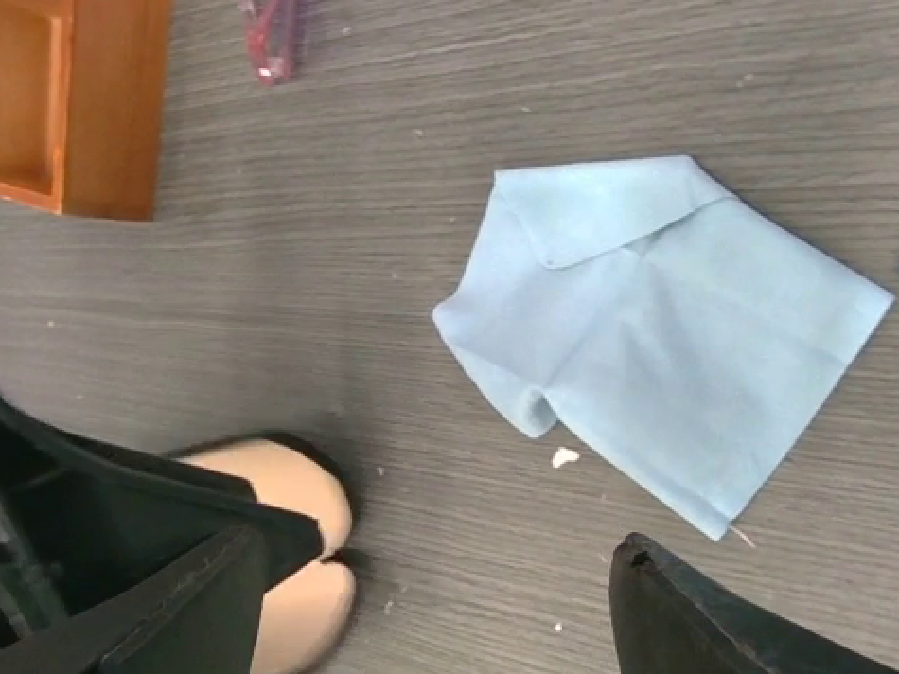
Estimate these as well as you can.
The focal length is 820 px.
How much is the width of the small light-blue cloth located at 648,319?
a: 4.8 cm b: 8.5 cm c: 2.7 cm d: 1.6 cm
b: 8.5 cm

Estimate depth: the small light-blue cloth located at 648,319.
a: 50.9 cm b: 25.8 cm c: 36.2 cm d: 71.4 cm
b: 25.8 cm

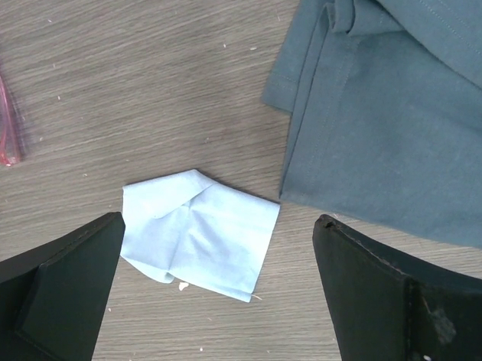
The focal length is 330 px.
Estimate depth: the dark blue-grey garment.
a: 12.0 cm b: 6.8 cm c: 21.1 cm d: 37.0 cm
c: 21.1 cm

